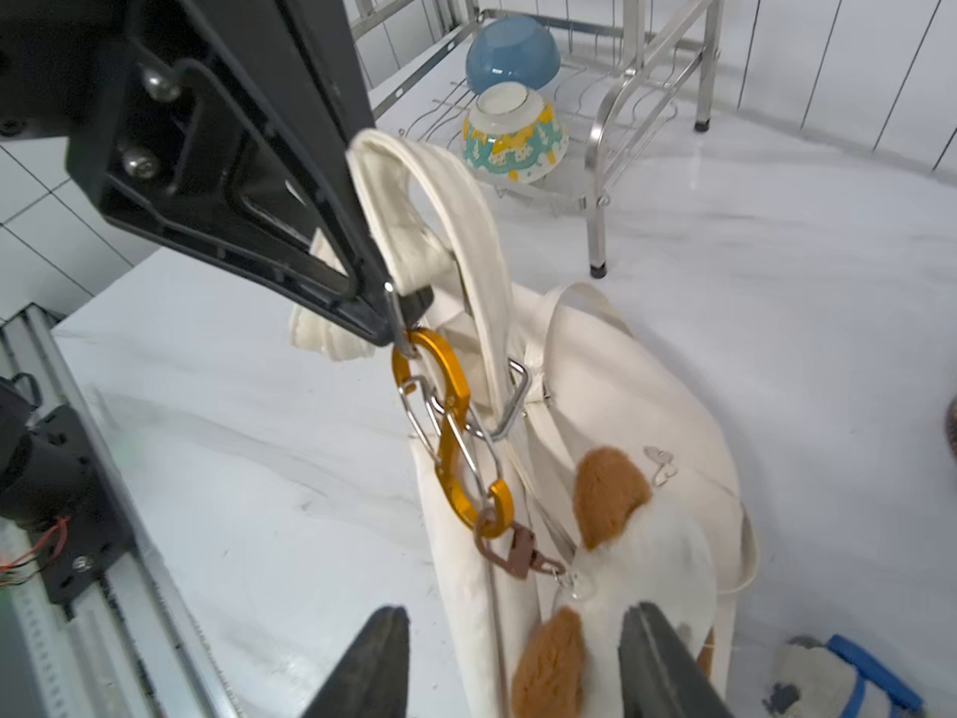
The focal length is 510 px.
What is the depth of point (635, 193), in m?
0.548
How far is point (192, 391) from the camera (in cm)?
52.0
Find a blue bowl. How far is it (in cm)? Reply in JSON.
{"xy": [512, 51], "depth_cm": 57.2}
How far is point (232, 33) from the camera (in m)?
0.102
